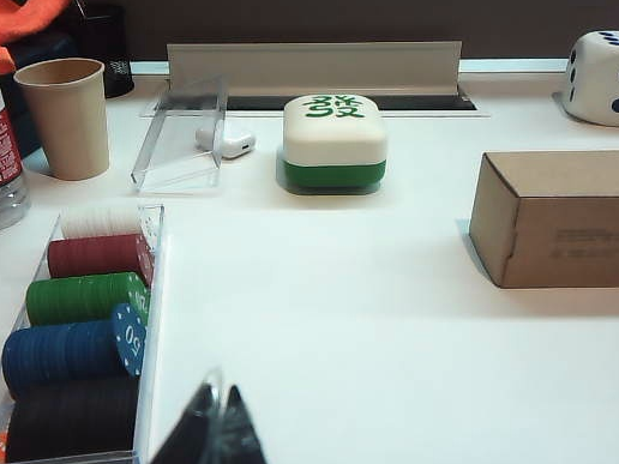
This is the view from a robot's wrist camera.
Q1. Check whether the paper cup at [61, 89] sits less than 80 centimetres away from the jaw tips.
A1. Yes

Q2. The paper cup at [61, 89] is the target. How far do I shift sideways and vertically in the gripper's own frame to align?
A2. 16.4 centimetres left; 6.5 centimetres down

